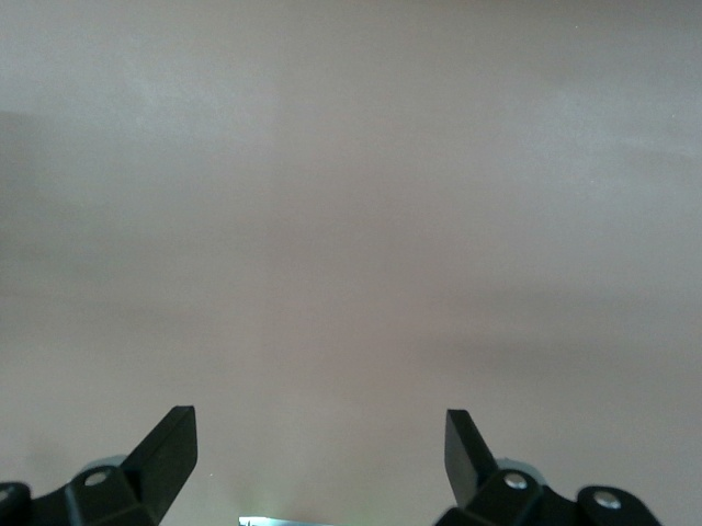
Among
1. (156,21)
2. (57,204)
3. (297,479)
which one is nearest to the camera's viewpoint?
(156,21)

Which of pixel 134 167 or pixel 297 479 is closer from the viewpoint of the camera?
pixel 134 167

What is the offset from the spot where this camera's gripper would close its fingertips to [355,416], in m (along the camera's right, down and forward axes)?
(0.014, 0.169, 0.473)

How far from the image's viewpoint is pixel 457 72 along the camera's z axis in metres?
0.534

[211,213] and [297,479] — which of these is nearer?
[211,213]

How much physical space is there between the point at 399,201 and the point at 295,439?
392 millimetres

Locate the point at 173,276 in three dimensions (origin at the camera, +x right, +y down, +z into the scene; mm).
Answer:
(-253, 17, 596)

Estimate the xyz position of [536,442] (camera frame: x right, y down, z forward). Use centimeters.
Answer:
(27.8, 27.0, 63.9)

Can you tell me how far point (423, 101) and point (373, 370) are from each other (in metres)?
0.378

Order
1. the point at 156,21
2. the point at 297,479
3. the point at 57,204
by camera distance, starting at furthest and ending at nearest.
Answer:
1. the point at 297,479
2. the point at 57,204
3. the point at 156,21

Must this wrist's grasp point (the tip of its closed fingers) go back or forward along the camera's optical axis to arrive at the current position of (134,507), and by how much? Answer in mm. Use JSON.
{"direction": "back", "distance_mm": 74}

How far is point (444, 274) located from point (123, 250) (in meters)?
0.449

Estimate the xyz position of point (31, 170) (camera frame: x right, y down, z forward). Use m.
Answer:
(-0.436, -0.128, 0.569)

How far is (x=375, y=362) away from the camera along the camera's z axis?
2.026 feet

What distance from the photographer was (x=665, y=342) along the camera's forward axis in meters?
0.602

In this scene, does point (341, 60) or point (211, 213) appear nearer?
point (341, 60)

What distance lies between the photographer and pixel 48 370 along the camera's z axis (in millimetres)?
630

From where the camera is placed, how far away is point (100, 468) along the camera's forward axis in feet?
0.383

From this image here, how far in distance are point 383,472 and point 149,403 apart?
37.3cm

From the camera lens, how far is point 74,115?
55.3 cm

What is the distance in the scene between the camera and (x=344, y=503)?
670 millimetres

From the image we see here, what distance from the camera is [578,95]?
536 millimetres

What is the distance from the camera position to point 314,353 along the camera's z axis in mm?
616

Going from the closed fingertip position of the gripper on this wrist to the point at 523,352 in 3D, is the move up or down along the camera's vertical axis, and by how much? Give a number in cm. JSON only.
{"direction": "down", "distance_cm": 6.7}

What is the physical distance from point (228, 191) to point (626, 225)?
539 mm

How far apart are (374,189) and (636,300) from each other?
400mm

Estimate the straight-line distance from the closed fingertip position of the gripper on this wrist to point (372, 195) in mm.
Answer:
433
